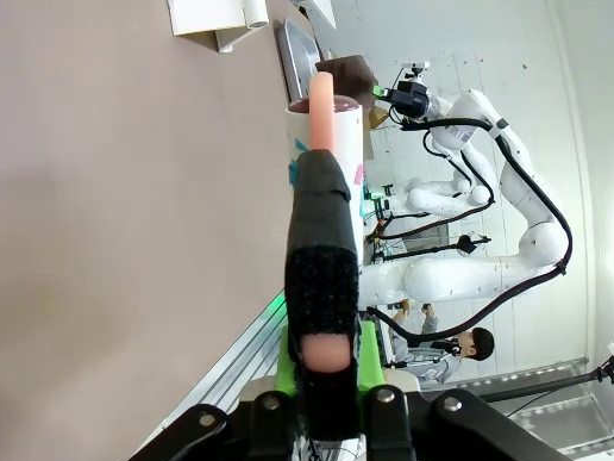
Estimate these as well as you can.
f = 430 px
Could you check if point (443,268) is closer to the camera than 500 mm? Nope
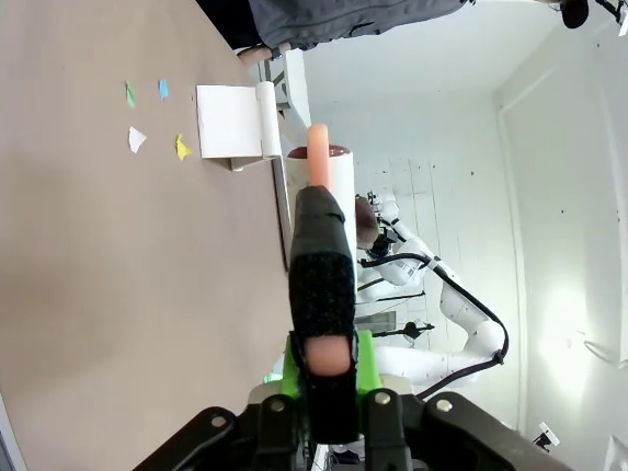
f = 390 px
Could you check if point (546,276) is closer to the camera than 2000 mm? Nope
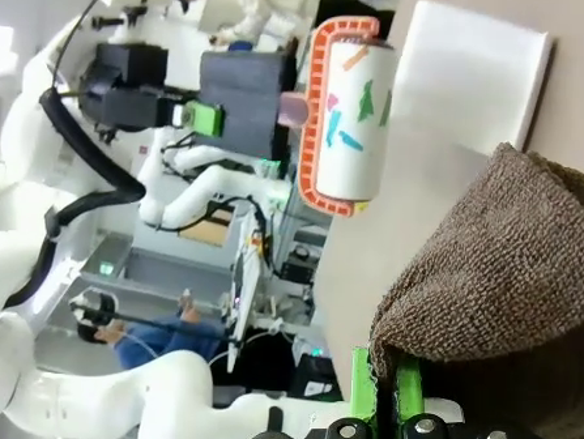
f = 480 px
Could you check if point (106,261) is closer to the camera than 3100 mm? Nope
